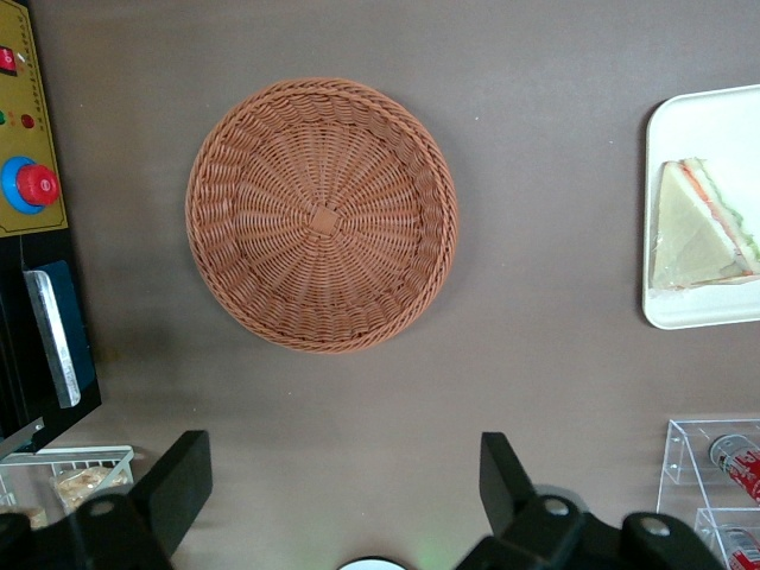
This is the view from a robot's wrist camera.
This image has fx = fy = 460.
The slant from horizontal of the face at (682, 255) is 56°.
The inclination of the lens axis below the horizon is 75°.
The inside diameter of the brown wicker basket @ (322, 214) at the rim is 27.5 centimeters.
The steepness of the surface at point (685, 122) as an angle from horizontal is 1°.
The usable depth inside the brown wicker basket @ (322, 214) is 4.3 centimeters.
